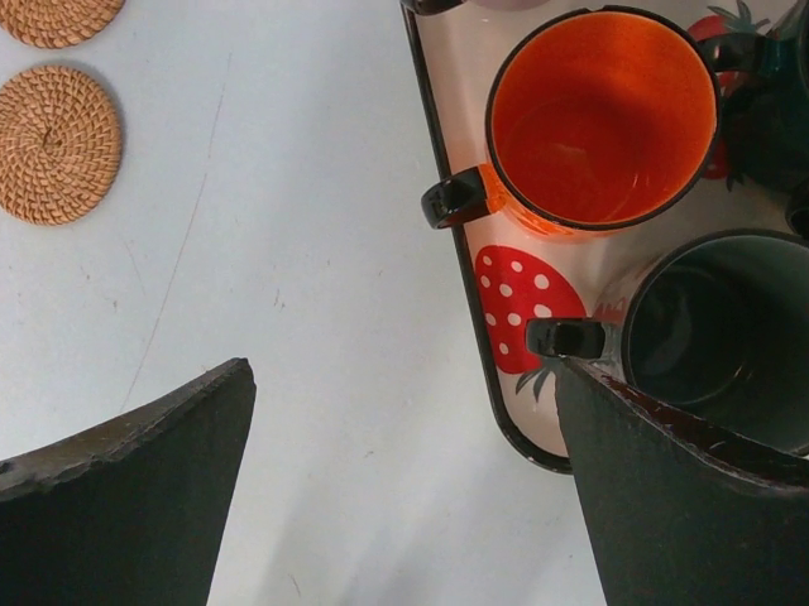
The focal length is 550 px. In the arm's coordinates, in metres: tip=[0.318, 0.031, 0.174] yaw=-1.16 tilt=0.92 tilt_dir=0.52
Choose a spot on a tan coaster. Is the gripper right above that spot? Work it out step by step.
Tan coaster: pixel (48, 129)
Where the gripper would land: (442, 341)
Offset right in the image ≈ -0.248 m
Offset up in the image ≈ 0.131 m
Image right, in the arm's axes = (cos(yaw), sin(yaw)) = (cos(-1.16), sin(-1.16)) = (0.399, -0.917)
Image up, in the arm's axes = (-sin(yaw), cos(yaw)) = (0.917, 0.399)
Move = offset right × image right + offset up × image up = -0.248 × (0.399, -0.917) + 0.131 × (0.917, 0.399) = (0.021, 0.280) m
Target = tip + move = (0.318, 0.031) + (0.021, 0.280) = (0.339, 0.311) m
Distance to move = √(0.021² + 0.280²) = 0.281 m
Lined up (within 0.02 m)? 0.281 ≥ 0.02, so no
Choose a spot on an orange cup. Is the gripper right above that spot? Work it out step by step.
Orange cup: pixel (603, 106)
Where the gripper would land: (442, 341)
Offset right in the image ≈ 0.084 m
Offset up in the image ≈ 0.122 m
Image right, in the arm's axes = (cos(yaw), sin(yaw)) = (cos(-1.16), sin(-1.16)) = (0.399, -0.917)
Image up, in the arm's axes = (-sin(yaw), cos(yaw)) = (0.917, 0.399)
Move = offset right × image right + offset up × image up = 0.084 × (0.399, -0.917) + 0.122 × (0.917, 0.399) = (0.145, -0.028) m
Target = tip + move = (0.318, 0.031) + (0.145, -0.028) = (0.463, 0.003) m
Distance to move = √(0.145² + (-0.028)²) = 0.148 m
Lined up (within 0.02 m)? 0.148 ≥ 0.02, so no
